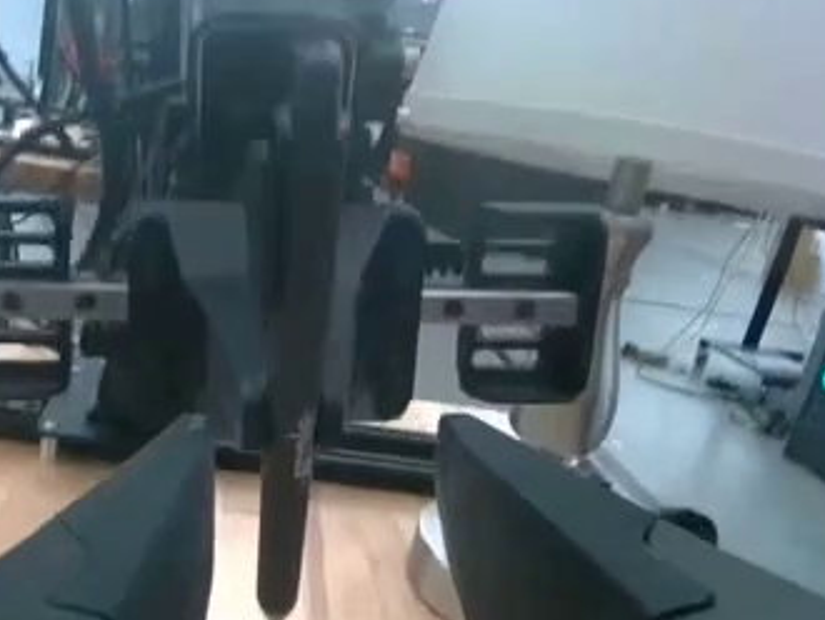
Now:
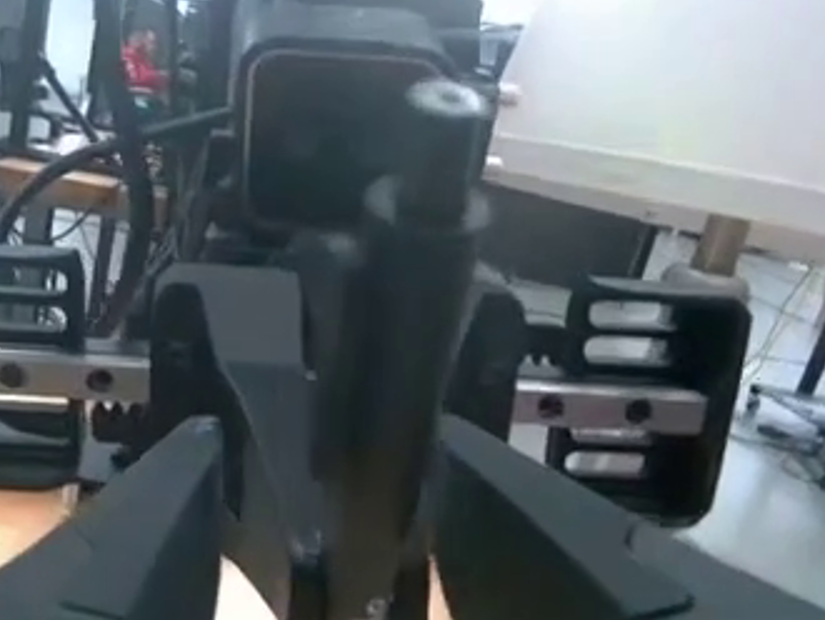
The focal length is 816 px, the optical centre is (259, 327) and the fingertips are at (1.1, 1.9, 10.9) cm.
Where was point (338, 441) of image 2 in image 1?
[270, 301]
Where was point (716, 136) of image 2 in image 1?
[610, 89]
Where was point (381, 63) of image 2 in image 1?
[301, 32]
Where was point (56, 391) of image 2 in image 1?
[48, 315]
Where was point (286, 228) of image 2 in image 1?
[232, 172]
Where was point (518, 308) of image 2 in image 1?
[418, 226]
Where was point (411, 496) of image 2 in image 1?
[324, 341]
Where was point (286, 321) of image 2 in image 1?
[236, 243]
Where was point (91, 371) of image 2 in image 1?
[78, 295]
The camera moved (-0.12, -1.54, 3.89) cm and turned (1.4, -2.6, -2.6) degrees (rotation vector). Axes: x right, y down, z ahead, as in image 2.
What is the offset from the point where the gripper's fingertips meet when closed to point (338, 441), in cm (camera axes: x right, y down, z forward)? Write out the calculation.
In image 1: (270, 301)
Lens distortion: small
Corrected for the turn = (270, 301) rotated by (-1.4, 2.6, 2.6) degrees = (308, 322)
Disparity in y = 322 − 441 = -119 px
Pixels from centre = 322 − 327 = -5 px
Depth = (focal length × move down − pixels from centre × move ahead) ÷ disparity = (816 × (-1.54) − (-5) × 3.89) ÷ (-119) = (-1256.64 − (-19.45)) ÷ (-119) = -1237.19 ÷ (-119) = 10.4 cm
Right of the camera = (x − centre x) × depth ÷ focal length = (338 − 259) × 10.4 ÷ 816 = 1.0 cm
Down from the camera = (y − centre y) × depth ÷ focal length = (441 − 327) × 10.4 ÷ 816 = 1.5 cm
Offset = (right, down, depth) − fingertips = (1.0, 1.5, 10.4) − (1.1, 1.9, 10.9) = (-0.1, -0.4, -0.5) cm
If I closed now, would that point be between the fingertips? yes
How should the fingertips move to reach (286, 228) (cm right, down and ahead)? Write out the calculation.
In image 1: (232, 172)
Lens distortion: small
Corrected for the turn = (232, 172) rotated by (-1.4, 2.6, 2.6) degrees = (276, 192)
Disparity in y = 192 − 228 = -36 px
Pixels from centre = 192 − 327 = -135 px
Depth = (focal length × move down − pixels from centre × move ahead) ÷ disparity = (816 × (-1.54) − (-135) × 3.89) ÷ (-36) = (-1256.64 − (-525.15)) ÷ (-36) = -731.49 ÷ (-36) = 20.3 cm
Right of the camera = (x − centre x) × depth ÷ focal length = (286 − 259) × 20.3 ÷ 816 = 0.7 cm
Down from the camera = (y − centre y) × depth ÷ focal length = (228 − 327) × 20.3 ÷ 816 = -2.5 cm
Offset = (right, down, depth) − fingertips = (0.7, -2.5, 20.3) − (1.1, 1.9, 10.9) = (-0.4, -4.4, 9.4) cm
If I closed now, would that point be between the fingertips? no
